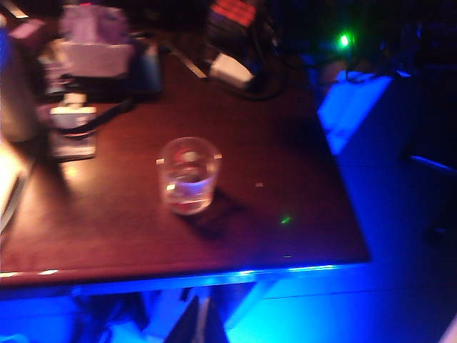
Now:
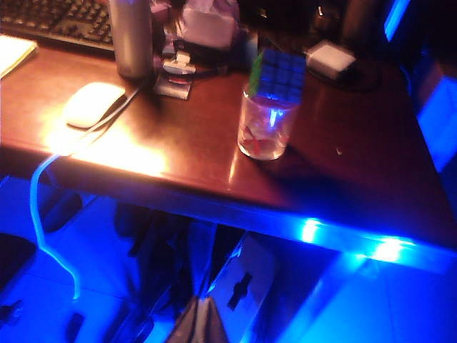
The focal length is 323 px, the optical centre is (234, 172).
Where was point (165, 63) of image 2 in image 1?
[53, 110]
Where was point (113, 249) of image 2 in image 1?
hidden
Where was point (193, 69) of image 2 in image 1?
[91, 110]
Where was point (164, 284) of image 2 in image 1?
[114, 300]
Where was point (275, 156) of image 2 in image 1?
[204, 207]
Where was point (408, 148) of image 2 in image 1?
[318, 161]
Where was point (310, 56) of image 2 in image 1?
[214, 68]
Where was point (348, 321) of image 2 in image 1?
hidden
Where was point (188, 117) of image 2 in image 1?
[101, 181]
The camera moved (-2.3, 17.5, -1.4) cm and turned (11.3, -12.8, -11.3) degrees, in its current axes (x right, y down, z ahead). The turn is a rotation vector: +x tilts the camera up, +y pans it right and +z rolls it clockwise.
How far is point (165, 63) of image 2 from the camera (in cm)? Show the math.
Match in image 1: (53, 110)
Lens distortion: small
Corrected for the turn = (53, 110) rotated by (-11.3, 12.8, 11.3) degrees = (149, 153)
Disparity in y = 153 - 63 = 90 px
Pixels from centre = 153 - 172 = -19 px
Depth = (focal length · move down - pixels from centre · move ahead) / disparity = (323 · 17.5 - (-19) · (-1.4)) / 90 = (5652.5 - 26.6) / 90 = 5625.9 / 90 = 62.5 cm
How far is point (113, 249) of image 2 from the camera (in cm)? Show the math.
Match in image 1: hidden, so can't triangulate
Depth ≈ 120.8 cm
